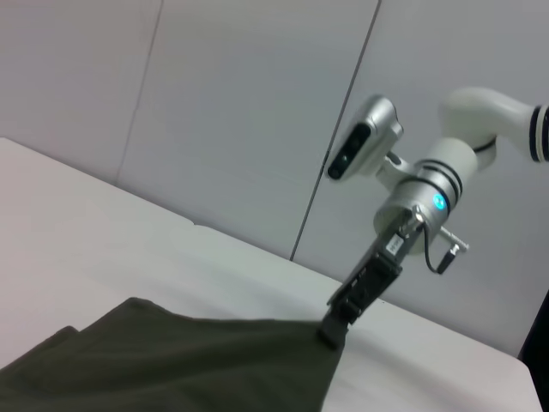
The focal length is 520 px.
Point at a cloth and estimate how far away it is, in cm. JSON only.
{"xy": [146, 358], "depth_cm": 46.1}
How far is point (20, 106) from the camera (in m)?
1.043
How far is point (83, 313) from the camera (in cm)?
51.4
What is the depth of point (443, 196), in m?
0.526
